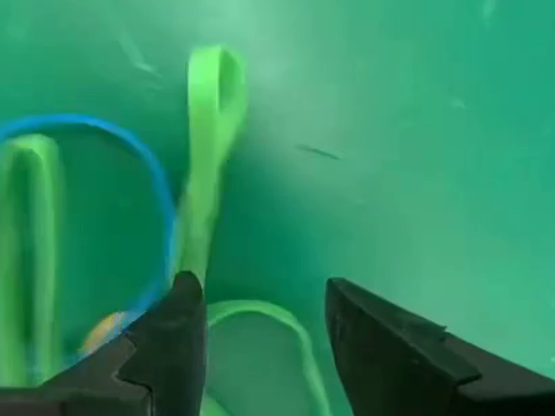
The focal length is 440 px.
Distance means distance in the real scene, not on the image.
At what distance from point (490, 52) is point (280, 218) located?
0.070 metres

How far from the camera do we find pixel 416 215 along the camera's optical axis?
12.5 centimetres

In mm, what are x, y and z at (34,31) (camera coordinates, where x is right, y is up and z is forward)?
(-57, 42, 98)

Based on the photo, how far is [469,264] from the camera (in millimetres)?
130

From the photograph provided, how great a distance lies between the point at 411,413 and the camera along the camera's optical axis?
0.071 metres

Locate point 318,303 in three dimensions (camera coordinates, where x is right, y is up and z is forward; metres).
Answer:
(0.011, -0.027, 0.124)

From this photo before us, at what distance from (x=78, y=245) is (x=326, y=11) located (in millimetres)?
86

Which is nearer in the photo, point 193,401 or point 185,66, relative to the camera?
point 193,401

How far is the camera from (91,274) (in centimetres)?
11.0

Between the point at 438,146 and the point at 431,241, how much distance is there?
0.026 metres

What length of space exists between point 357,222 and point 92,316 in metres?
0.076

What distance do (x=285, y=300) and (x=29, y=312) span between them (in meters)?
0.069

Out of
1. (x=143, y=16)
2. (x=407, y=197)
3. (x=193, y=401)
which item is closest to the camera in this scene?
(x=193, y=401)

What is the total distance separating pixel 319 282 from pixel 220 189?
0.038 m

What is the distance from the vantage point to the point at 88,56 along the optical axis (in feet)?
0.333

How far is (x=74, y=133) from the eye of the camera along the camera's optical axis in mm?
104

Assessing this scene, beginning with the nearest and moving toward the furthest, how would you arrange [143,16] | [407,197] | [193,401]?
[193,401] → [143,16] → [407,197]

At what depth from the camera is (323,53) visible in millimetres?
112

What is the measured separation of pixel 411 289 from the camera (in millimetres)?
128

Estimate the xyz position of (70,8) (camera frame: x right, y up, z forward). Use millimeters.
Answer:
(-49, 47, 99)

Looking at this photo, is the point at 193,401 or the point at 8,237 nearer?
the point at 193,401

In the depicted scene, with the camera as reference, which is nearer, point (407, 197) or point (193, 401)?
point (193, 401)

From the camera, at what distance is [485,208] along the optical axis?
12.8 cm
